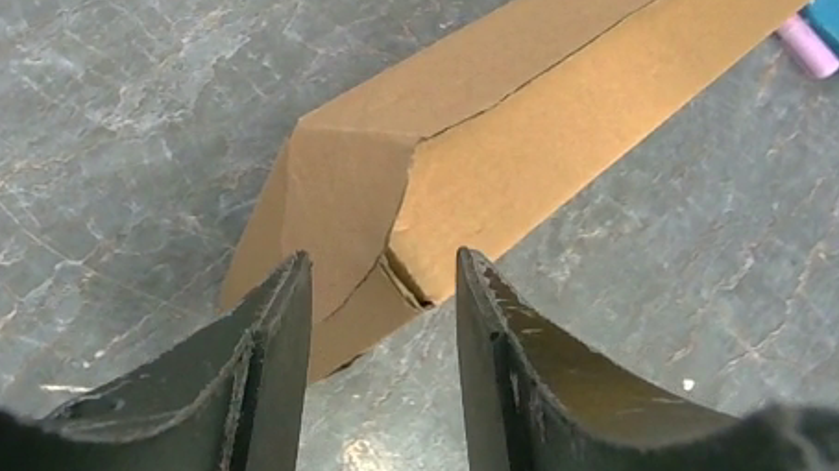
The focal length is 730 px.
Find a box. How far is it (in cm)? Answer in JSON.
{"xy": [451, 152], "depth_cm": 20.7}
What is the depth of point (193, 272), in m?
0.356
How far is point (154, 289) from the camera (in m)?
0.347
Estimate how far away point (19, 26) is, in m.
0.379
